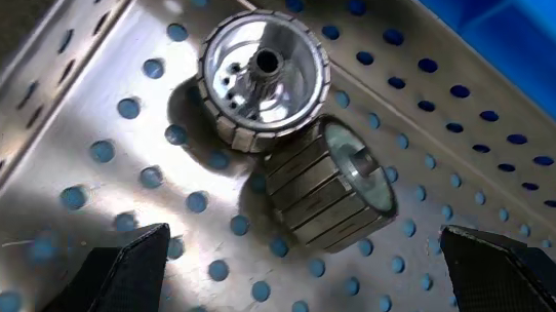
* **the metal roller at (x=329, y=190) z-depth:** 107mm
